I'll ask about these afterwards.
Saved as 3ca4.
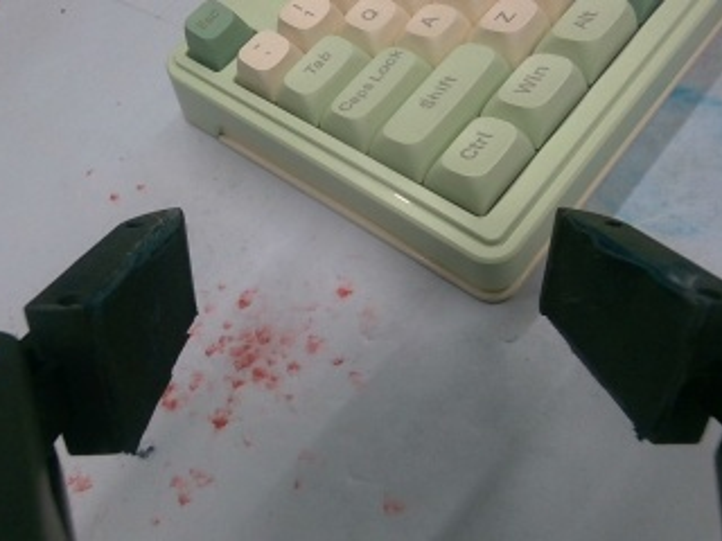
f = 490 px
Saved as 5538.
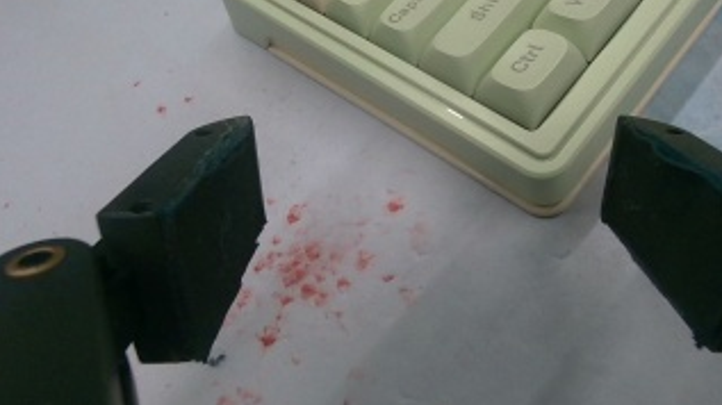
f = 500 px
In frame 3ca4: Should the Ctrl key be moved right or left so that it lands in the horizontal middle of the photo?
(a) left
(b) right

(a) left

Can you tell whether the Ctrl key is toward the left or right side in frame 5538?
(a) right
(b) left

(a) right

